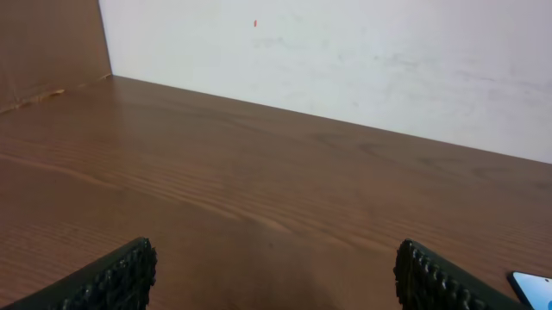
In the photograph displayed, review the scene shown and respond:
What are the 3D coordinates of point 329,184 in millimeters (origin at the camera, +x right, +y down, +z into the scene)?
(75, 43, 408)

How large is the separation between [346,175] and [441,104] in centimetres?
27.7

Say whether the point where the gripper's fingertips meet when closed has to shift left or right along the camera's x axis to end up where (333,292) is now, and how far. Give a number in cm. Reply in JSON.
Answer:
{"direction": "right", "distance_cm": 5.3}

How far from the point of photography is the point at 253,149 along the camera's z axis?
46.6 cm

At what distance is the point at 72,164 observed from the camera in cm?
37.3

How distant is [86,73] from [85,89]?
43mm

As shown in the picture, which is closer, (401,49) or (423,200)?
(423,200)

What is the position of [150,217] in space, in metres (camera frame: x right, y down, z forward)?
(-0.143, 0.070, 0.314)

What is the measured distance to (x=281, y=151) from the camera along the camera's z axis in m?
0.472

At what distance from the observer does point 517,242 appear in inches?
13.94

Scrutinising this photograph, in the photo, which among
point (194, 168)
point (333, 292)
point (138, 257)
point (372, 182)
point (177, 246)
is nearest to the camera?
point (138, 257)

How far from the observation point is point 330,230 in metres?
0.333

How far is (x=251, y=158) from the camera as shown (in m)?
0.440

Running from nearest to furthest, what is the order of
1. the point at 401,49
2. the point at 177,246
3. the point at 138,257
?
the point at 138,257
the point at 177,246
the point at 401,49

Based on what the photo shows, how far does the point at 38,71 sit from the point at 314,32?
510 mm

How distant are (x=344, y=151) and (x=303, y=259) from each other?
255 millimetres

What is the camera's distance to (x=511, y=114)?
0.534 meters

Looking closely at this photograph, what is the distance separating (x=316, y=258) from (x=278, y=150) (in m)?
0.218

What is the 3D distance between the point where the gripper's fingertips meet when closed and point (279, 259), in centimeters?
20.7

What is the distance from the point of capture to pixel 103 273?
69 mm

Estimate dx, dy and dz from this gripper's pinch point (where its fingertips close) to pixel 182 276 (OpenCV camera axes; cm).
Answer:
(-8.8, 7.9, 16.3)

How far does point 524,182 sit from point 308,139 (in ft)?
1.267

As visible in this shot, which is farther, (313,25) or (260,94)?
(260,94)

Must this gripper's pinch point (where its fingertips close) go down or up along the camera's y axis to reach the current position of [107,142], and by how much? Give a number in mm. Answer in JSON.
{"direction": "up", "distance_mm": 54}

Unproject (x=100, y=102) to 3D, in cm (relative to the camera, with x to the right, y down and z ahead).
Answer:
(-34.5, -10.4, 54.0)

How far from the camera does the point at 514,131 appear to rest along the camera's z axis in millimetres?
548

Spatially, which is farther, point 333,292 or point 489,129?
point 489,129
